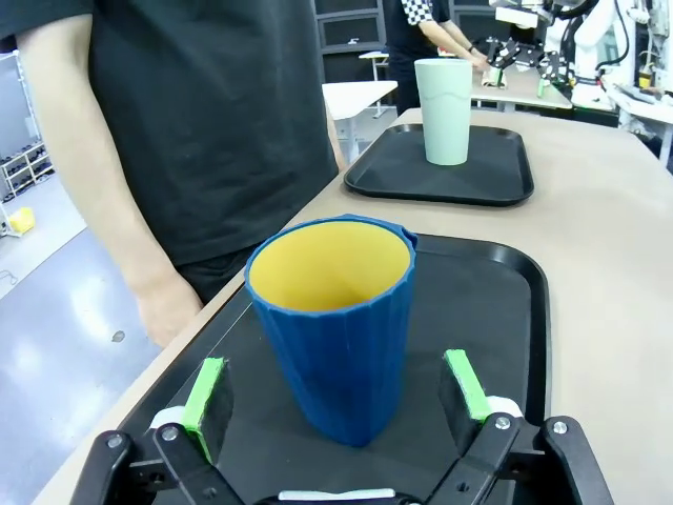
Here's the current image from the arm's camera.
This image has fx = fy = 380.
Figure out whether the blue mug located at (339,316) or point (232,262) is nearer the camera.

blue mug located at (339,316)

What's the camera's distance to point (199,321) (mm)? Leave out the unit.

335

How far is point (332,404) from where the picture was taken (mm)? Leave out the unit.

182

Compare point (76,379) with point (383,421): which one is closer to the camera?

point (383,421)

I need the actual distance from the blue mug located at (339,316) to point (76,379), not the on-screen one. Report lengths in mm. Leave out the unit.

1859

Is point (104,146) nearer than 100 millimetres to the camera or not? Yes or no?

no

